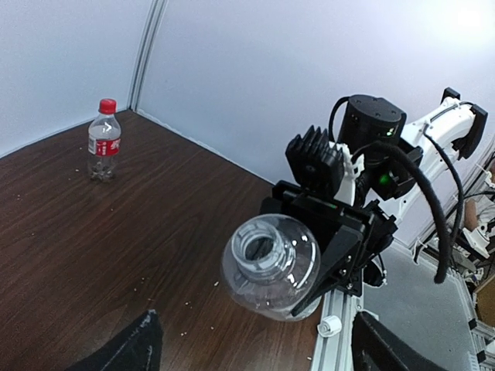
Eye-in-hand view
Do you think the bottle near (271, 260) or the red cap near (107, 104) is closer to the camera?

The bottle.

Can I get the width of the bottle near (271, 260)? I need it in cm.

Around 6.1 centimeters, I'd say.

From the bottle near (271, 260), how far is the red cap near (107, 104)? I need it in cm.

It's about 39.0 centimeters.

